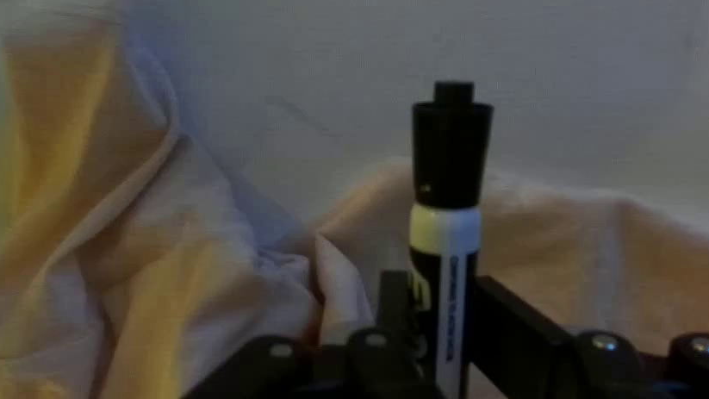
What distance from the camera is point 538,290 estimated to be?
227 mm

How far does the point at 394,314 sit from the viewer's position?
143 mm

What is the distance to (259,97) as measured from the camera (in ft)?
0.734

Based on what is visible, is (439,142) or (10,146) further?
(10,146)

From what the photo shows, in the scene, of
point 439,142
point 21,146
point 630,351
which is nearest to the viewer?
point 630,351

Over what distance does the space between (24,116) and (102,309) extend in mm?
71

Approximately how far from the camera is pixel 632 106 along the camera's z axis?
220 mm

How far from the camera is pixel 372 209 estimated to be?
0.717ft

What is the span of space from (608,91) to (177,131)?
5.80 inches

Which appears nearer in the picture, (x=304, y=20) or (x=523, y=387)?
(x=523, y=387)

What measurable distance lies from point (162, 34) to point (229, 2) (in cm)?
2.6

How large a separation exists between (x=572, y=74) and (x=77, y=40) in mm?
160

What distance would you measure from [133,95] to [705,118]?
0.190 meters

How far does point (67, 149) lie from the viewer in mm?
205

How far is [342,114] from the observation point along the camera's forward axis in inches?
8.82

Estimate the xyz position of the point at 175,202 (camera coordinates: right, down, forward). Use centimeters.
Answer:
(-6.0, 0.1, 21.0)

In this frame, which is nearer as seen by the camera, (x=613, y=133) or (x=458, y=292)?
(x=458, y=292)

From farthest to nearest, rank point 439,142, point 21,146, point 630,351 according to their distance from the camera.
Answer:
1. point 21,146
2. point 439,142
3. point 630,351

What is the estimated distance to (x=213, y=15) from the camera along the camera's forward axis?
21.8 centimetres

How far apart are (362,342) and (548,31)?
0.463 feet

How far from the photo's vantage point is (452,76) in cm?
22.0

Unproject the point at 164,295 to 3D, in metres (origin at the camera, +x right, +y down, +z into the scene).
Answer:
(-0.061, 0.031, 0.200)

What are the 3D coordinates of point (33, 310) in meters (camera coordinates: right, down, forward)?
(-0.107, 0.037, 0.205)
